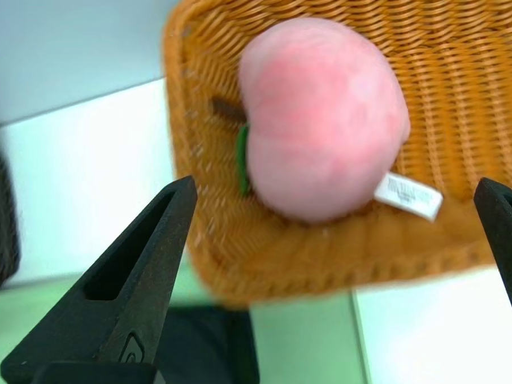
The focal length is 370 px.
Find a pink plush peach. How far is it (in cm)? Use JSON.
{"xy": [322, 118], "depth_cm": 19.5}
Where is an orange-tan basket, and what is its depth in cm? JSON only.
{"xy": [502, 102], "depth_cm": 25.7}
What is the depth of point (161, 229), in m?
0.092
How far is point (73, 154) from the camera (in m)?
0.350
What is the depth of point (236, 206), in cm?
24.9
